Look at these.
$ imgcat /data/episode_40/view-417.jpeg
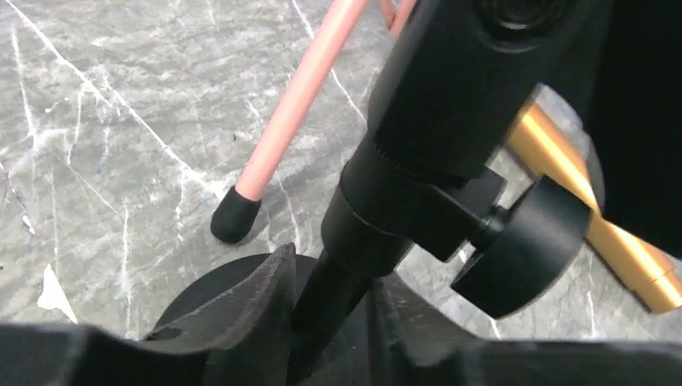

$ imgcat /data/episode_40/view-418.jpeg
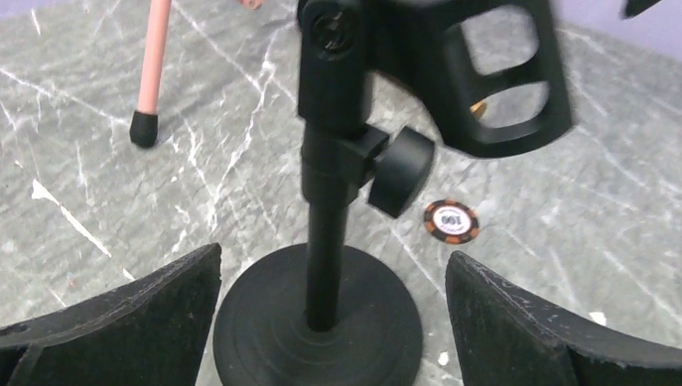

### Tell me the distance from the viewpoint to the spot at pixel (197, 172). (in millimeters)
329 millimeters.

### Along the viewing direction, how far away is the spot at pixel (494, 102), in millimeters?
Around 420 millimeters.

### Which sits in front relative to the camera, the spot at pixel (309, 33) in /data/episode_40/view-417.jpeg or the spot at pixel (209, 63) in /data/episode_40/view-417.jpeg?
It's the spot at pixel (209, 63) in /data/episode_40/view-417.jpeg.

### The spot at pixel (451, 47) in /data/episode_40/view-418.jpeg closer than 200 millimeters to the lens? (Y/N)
Y

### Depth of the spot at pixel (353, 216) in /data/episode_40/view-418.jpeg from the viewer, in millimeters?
The depth is 307 millimeters.

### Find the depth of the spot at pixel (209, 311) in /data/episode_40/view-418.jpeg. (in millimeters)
It's roughly 138 millimeters from the lens.

